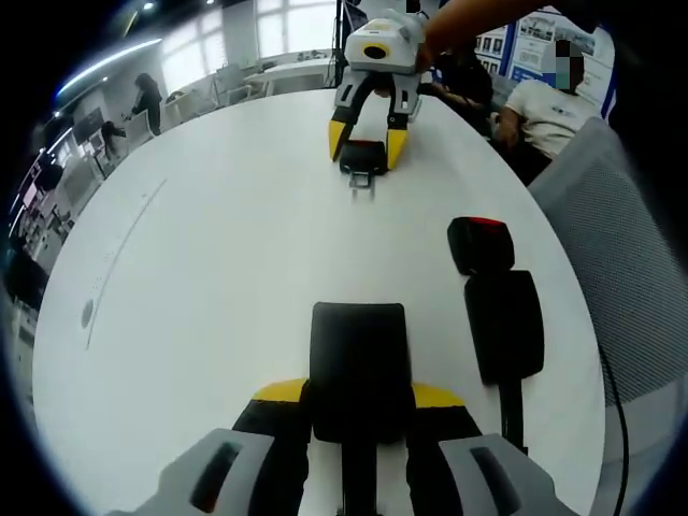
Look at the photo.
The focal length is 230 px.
Prompt: Point (281,141) vs point (446,108), which is nearer the lens?
Response: point (281,141)

Prompt: Distance from camera to point (362,213): does it exceed 10 cm?
Response: yep

Prompt: Using depth, how far is point (370,261) from point (343,326)? Use cm. Number only.
Response: 7.2

Prompt: Is point (370,261) set back farther from the camera than point (343,326)?
Response: yep

Prompt: In this image, is point (185,346) over 8 cm away from the camera?
Response: yep

Prompt: How much is the distance from point (353,291) to point (185,346)? Use cm. Number only.
Response: 13.9

Prompt: How far is point (353,291) from where the picture was taken? Use cm. Number only.
Response: 16.1

